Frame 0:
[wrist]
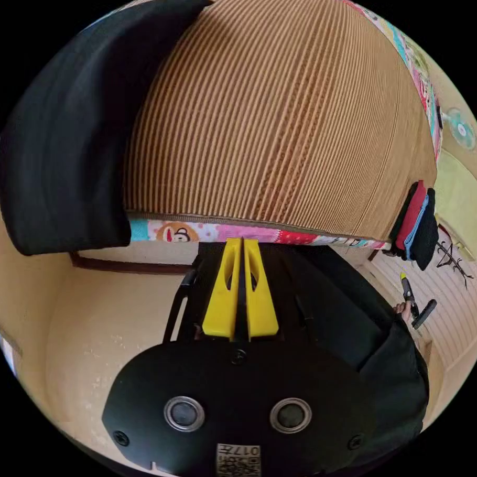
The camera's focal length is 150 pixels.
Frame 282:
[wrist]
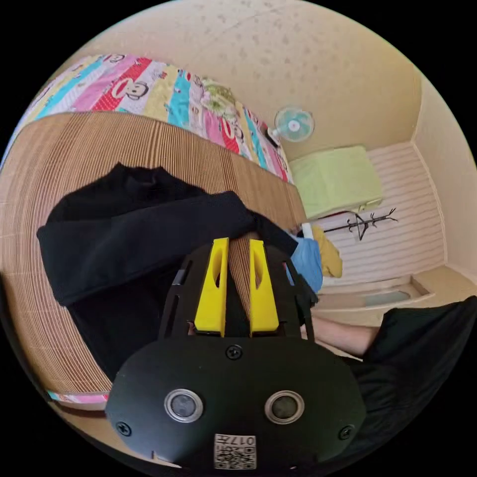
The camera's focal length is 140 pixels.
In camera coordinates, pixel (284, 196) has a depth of 100.5 cm.
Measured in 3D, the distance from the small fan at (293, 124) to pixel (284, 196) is 71.3 cm.
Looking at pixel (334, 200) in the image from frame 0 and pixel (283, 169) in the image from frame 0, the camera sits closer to pixel (283, 169) in the image from frame 0.
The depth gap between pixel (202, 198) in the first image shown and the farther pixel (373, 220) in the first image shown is 15.8 cm.
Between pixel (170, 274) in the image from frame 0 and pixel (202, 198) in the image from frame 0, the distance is 107.9 cm.
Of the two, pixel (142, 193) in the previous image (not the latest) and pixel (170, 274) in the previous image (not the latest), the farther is pixel (170, 274) in the previous image (not the latest).
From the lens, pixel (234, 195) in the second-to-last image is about 22.6 cm away.
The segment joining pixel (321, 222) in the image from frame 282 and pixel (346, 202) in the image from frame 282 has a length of 53.3 cm.
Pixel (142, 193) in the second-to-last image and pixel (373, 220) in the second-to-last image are 62.5 cm apart.
